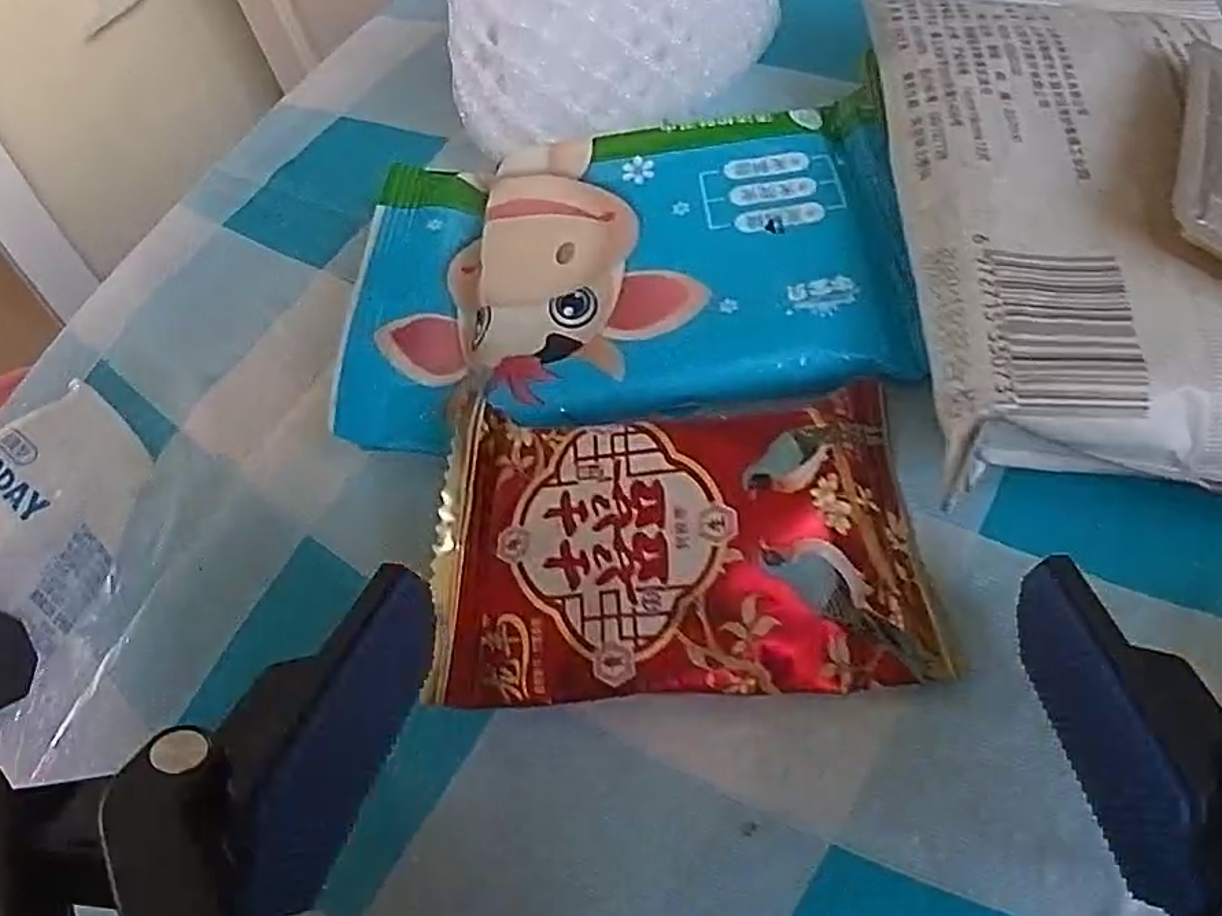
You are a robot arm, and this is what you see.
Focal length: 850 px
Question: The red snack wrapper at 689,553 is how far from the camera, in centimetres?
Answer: About 12.2 centimetres

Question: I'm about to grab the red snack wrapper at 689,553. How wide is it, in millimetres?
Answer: About 43 millimetres

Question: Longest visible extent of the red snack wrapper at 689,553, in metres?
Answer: About 0.074 metres

